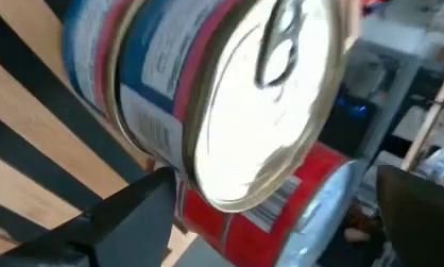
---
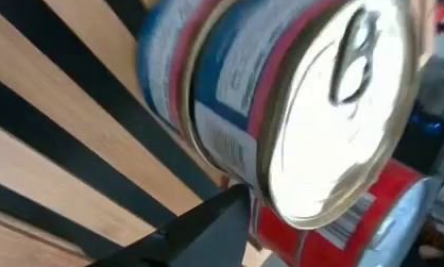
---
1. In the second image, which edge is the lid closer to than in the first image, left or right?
right
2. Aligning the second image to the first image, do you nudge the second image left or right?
left
